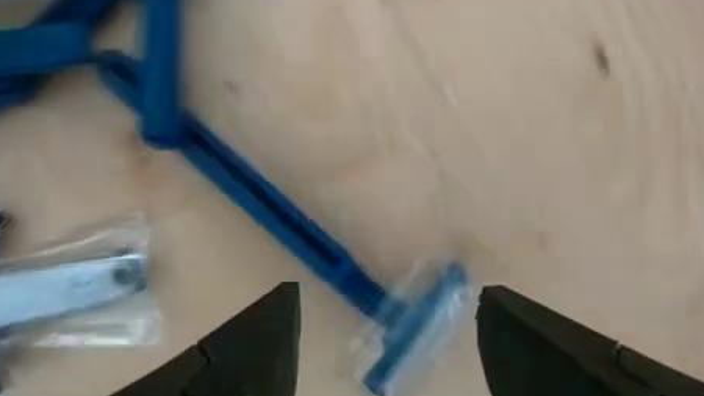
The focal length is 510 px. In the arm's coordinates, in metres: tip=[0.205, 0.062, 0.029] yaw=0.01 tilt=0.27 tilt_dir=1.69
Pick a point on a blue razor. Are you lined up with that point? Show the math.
Blue razor: pixel (288, 237)
Going straight down, the gripper lands at: (378, 266)
Error right in the picture ≈ -0.025 m
Error up in the picture ≈ 0.009 m
Picture right, in the arm's axes = (cos(yaw), sin(yaw)) = (cos(0.01), sin(0.01)) = (1.000, 0.010)
Picture up, in the arm's axes = (-sin(yaw), cos(yaw)) = (-0.010, 1.000)
Move = error right × picture right + error up × picture up = -0.025 × (1.000, 0.010) + 0.009 × (-0.010, 1.000) = (-0.025, 0.009) m
Goal = tip + move = (0.205, 0.062) + (-0.025, 0.009) = (0.180, 0.071) m
Length of the move = √((-0.025)² + 0.009²) = 0.027 m
Lined up (within 0.02 m)? 0.027 ≥ 0.02, so no
